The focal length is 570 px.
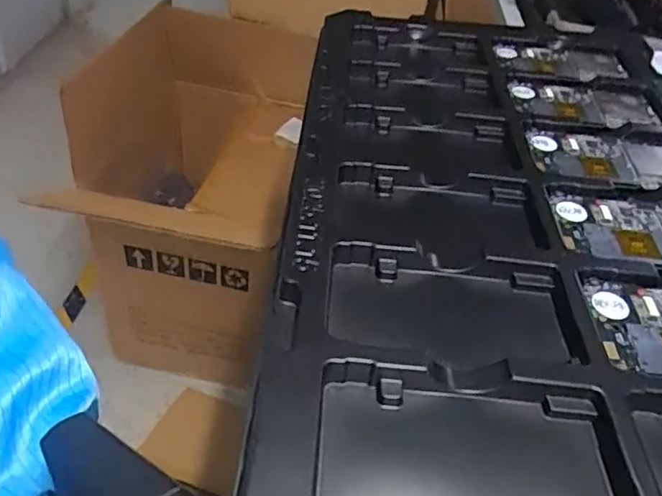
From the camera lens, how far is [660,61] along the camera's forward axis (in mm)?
582

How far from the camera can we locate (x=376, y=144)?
1.518 feet

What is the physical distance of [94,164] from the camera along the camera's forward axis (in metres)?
1.065

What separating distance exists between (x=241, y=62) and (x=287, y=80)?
3.79 inches

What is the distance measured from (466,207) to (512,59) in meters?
0.246

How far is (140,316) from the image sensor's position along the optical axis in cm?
105.0

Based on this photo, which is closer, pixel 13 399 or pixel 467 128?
pixel 13 399

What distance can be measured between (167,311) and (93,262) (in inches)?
6.06

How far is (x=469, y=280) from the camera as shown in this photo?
338 millimetres

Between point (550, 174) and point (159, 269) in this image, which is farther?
point (159, 269)

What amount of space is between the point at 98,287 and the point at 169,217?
10.28 inches

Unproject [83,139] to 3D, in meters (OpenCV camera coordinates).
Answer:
(-0.445, -0.194, 1.021)

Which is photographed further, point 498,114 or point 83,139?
point 83,139

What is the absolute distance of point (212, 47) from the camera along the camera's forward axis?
110.6 cm

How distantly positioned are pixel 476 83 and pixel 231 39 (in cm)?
69.0

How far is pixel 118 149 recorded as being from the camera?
1.048 meters

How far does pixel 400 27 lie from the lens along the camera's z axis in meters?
0.610

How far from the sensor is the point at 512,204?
15.59 inches

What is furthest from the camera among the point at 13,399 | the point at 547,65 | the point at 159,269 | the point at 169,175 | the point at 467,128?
the point at 169,175

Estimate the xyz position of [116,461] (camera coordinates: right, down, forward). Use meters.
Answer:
(-0.069, 0.068, 0.183)

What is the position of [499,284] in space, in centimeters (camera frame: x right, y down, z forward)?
(10.0, 2.2, 33.7)

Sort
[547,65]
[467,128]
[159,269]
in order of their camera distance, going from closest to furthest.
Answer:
[467,128]
[547,65]
[159,269]

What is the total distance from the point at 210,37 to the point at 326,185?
2.677 feet
